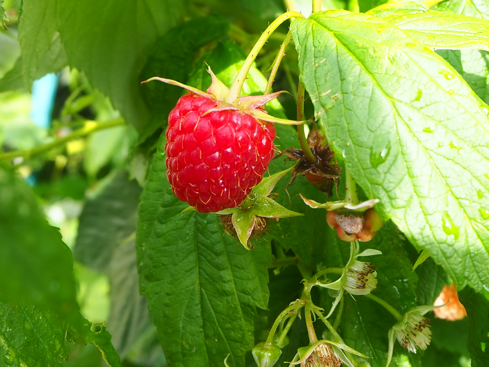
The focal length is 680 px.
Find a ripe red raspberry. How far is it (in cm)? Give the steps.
Position in the image: (214, 153)
Edges: (188, 93), (238, 204)
Size in the image = sqrt((238 - 188)^2 + (204 - 93)^2) = 122 px
True size ≈ 2.2 cm
Distance = focal length * true size / size in the image = 680 * 2.2 / 122 = 12.3 cm
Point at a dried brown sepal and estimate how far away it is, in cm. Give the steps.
Position in the image: (318, 170)
Edges: (307, 135), (332, 195)
Size in the image = sqrt((332 - 307)^2 + (195 - 135)^2) = 65 px
True size ≈ 1.3 cm
Distance = focal length * true size / size in the image = 680 * 1.3 / 65 = 13.6 cm
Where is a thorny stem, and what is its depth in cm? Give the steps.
Position in the image: (255, 53)
Edges: (224, 100), (288, 11)
Size in the image = sqrt((288 - 224)^2 + (100 - 11)^2) = 110 px
True size ≈ 2.0 cm
Distance = focal length * true size / size in the image = 680 * 2.0 / 110 = 12.4 cm
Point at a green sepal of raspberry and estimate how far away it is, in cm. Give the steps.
Position in the image: (257, 209)
Edges: (235, 233), (291, 168)
Size in the image = sqrt((291 - 235)^2 + (233 - 168)^2) = 86 px
True size ≈ 1.7 cm
Distance = focal length * true size / size in the image = 680 * 1.7 / 86 = 13.4 cm
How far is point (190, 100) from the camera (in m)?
0.123
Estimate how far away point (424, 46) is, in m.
0.117
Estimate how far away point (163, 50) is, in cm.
17.3
